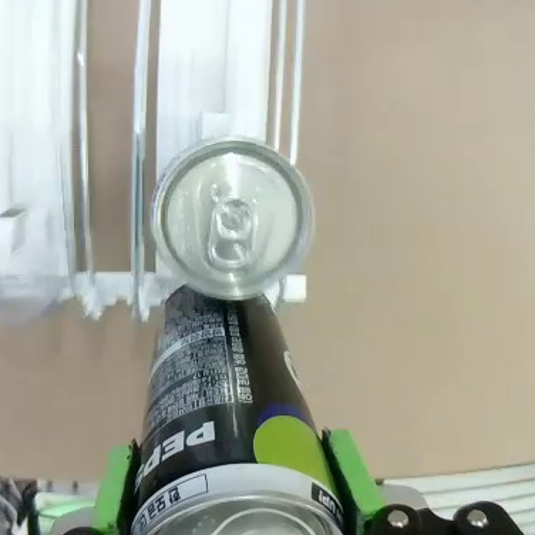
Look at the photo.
### Before the grasp: does the can at pixel <231, 214> fit within a 28 mm grip aperture? Answer yes or no.
No

### I'd like the distance from the camera to the can at pixel <231, 214>. No need to be exact. Tell me briefly.
Estimated at 174 mm.

